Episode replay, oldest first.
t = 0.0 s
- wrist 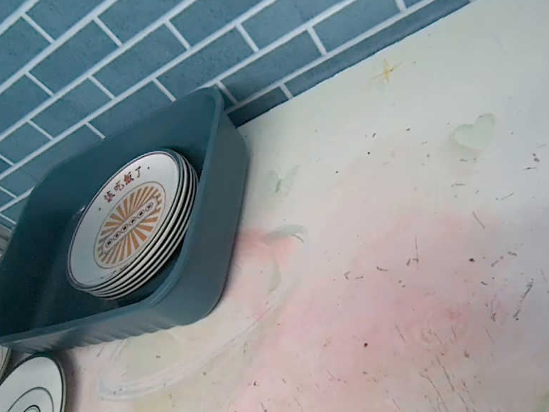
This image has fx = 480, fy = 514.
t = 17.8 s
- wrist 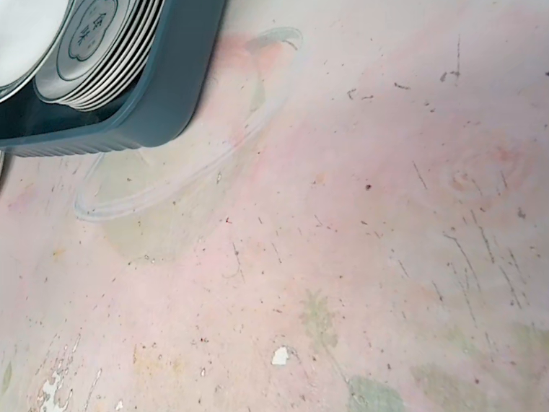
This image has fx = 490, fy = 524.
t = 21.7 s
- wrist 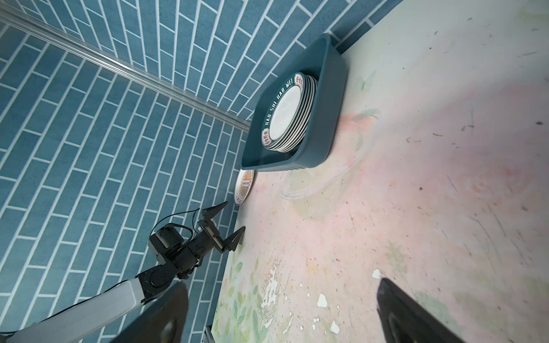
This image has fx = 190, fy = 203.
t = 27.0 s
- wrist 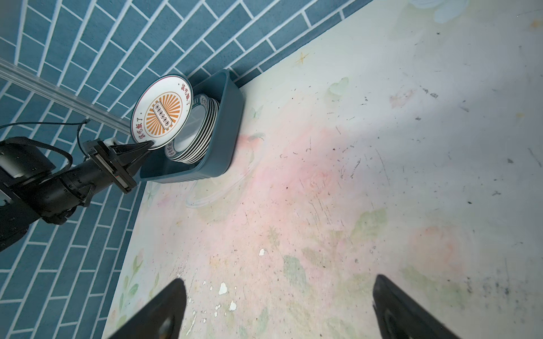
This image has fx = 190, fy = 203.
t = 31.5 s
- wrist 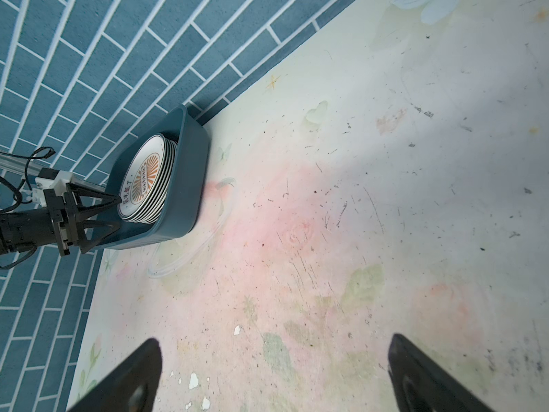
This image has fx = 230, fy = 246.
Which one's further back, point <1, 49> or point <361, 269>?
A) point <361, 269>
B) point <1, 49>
B
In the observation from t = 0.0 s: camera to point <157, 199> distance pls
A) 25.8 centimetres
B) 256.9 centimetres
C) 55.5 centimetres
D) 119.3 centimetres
C
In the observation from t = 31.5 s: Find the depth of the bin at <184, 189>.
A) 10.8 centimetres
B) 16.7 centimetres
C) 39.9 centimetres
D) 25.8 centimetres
C
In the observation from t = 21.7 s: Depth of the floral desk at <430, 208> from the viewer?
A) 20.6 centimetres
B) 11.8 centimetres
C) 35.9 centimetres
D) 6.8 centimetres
A
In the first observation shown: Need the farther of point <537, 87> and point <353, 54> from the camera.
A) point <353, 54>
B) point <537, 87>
A
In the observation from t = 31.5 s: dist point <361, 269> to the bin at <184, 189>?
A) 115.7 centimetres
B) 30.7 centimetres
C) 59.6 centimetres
B
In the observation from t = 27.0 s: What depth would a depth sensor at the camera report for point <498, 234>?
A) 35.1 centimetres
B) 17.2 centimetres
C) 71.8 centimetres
B
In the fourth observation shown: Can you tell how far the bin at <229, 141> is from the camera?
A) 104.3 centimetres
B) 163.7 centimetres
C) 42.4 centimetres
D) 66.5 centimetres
C
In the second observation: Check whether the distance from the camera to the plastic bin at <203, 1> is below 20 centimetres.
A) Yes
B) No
B
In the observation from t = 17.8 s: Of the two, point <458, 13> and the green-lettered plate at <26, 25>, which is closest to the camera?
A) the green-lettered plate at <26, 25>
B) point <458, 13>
B
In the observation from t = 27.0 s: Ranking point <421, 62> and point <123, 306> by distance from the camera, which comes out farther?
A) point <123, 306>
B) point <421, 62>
A
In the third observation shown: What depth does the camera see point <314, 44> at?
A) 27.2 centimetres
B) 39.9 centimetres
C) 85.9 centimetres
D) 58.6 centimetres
B
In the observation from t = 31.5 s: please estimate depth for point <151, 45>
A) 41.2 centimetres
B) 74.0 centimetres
A
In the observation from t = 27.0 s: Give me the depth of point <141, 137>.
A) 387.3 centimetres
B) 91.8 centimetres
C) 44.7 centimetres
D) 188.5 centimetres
C
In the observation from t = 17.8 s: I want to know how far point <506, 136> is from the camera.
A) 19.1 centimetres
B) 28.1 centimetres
B
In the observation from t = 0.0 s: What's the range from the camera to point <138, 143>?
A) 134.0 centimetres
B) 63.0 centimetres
B
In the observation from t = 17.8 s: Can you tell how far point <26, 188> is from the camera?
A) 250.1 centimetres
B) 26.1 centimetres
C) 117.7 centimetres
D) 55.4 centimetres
D
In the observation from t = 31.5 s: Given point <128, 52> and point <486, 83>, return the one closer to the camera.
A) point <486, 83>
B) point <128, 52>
A
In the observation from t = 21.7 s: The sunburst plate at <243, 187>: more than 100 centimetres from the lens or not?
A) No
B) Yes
A
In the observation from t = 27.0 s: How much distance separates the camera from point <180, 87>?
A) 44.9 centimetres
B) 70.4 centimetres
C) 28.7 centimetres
A
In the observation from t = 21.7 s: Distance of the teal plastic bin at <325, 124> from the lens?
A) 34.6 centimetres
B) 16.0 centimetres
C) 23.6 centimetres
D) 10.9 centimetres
A
